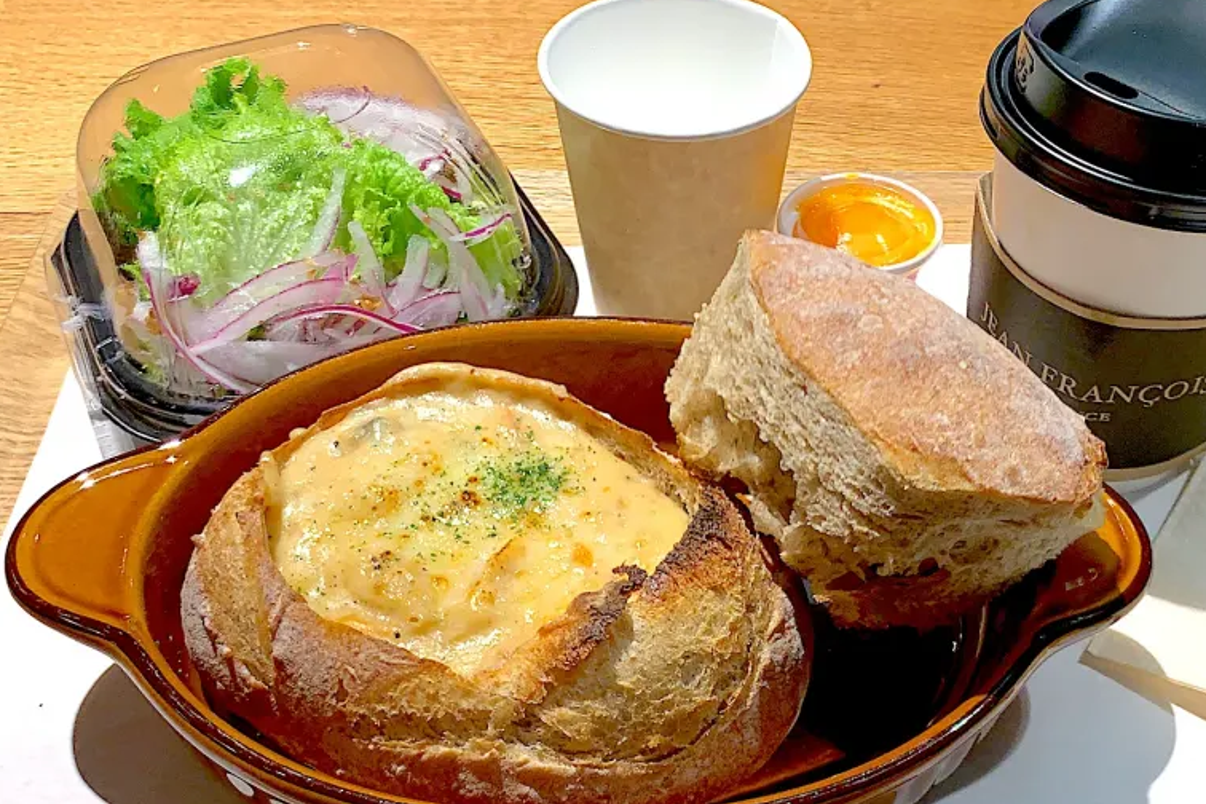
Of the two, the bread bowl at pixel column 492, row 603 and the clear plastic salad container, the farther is the clear plastic salad container.
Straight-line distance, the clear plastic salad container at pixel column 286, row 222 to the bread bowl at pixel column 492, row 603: 5.8 inches.
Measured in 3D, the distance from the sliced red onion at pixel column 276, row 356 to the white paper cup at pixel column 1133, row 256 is 8.1 inches.
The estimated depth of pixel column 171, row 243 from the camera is 15.7 inches.
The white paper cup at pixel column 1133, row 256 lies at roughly 14.4 inches from the camera.
